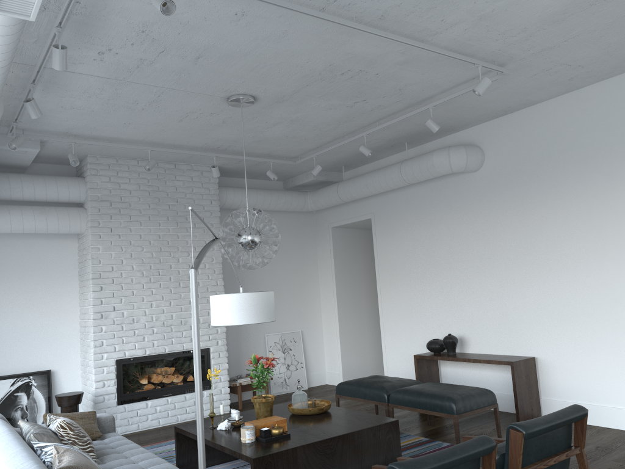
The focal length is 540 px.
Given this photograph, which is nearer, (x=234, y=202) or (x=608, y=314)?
(x=608, y=314)

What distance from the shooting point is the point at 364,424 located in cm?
415

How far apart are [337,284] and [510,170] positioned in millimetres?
3421

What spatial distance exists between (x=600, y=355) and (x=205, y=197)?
191 inches

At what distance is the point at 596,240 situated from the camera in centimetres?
514

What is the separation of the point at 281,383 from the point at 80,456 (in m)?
5.35

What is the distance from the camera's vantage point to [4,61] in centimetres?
284

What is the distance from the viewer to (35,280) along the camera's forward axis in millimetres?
6346

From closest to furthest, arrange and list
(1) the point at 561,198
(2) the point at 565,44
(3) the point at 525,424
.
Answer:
1. (3) the point at 525,424
2. (2) the point at 565,44
3. (1) the point at 561,198

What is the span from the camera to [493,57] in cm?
440

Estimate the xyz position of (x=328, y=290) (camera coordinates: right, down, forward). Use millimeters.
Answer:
(255, 880, 8529)

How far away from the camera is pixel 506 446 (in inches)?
110

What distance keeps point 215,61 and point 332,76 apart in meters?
1.01

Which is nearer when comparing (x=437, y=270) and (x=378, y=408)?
(x=378, y=408)

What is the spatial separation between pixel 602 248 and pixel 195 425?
403cm

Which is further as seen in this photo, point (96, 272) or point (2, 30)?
point (96, 272)

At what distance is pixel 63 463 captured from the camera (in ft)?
8.69

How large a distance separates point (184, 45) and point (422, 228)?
4.08 metres

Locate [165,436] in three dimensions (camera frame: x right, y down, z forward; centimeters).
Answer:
(-160, 220, 589)

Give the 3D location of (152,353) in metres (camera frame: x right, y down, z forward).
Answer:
(-1.91, 1.42, 6.44)

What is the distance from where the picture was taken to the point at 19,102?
463 cm

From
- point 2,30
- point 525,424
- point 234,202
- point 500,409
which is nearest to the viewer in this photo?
point 2,30

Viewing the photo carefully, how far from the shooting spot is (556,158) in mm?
5463
